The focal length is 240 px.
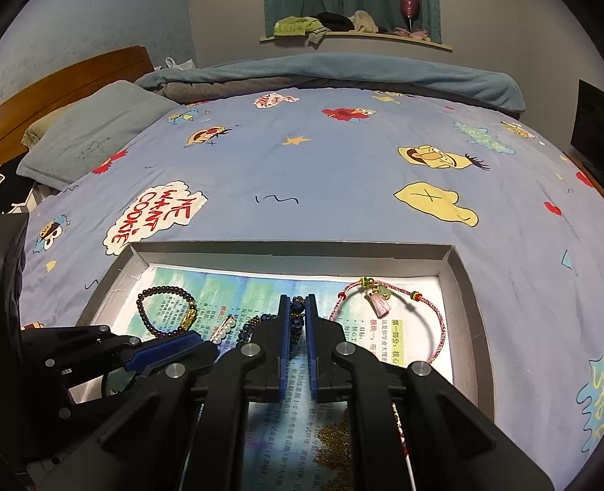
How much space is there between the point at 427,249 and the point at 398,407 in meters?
0.116

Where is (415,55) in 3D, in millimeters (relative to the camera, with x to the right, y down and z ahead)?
(955, -1564, 1352)

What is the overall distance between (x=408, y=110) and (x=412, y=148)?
28.7cm

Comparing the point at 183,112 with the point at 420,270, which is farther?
the point at 183,112

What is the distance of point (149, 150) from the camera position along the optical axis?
484mm

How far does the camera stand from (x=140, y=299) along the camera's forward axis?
0.610 ft

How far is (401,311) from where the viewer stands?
0.502ft

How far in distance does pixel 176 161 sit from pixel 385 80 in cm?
79.6

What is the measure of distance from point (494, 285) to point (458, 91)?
90.6cm

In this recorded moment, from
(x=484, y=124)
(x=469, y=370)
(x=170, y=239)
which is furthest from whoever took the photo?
(x=484, y=124)

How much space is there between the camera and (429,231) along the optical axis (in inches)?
8.21

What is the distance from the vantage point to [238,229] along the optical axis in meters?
0.240

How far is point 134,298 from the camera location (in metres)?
0.188

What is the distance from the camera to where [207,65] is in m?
1.649

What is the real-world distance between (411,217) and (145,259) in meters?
0.277

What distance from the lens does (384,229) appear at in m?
0.217

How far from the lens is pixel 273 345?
0.084 m

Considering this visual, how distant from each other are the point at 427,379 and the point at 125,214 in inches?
15.51

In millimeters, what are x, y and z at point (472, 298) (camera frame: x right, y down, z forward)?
(102, 32, 116)

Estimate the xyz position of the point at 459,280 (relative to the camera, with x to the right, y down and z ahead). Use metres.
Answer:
(0.103, 0.023, 0.133)

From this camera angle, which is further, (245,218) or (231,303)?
(245,218)

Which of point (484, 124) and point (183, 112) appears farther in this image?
point (183, 112)

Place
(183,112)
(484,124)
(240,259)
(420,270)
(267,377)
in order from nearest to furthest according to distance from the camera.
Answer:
(267,377)
(420,270)
(240,259)
(484,124)
(183,112)
